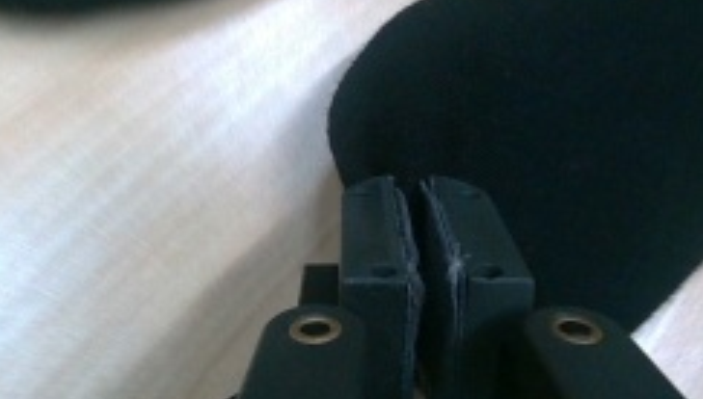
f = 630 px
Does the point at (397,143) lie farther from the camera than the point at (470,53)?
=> nope
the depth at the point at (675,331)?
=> 13.1 centimetres
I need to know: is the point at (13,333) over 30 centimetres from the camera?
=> nope
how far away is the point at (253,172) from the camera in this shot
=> 12.8 centimetres
